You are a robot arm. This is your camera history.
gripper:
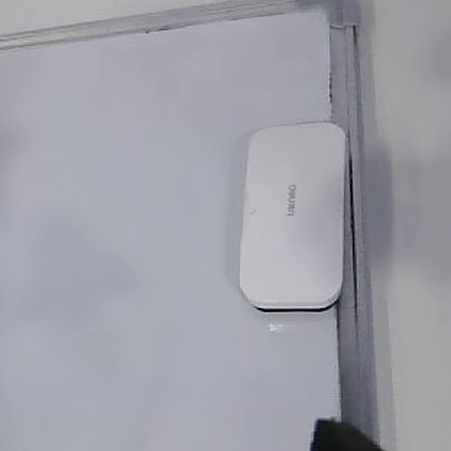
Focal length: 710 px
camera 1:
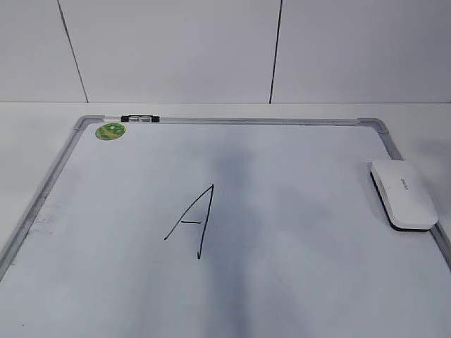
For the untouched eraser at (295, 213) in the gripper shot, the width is 63 millimeters.
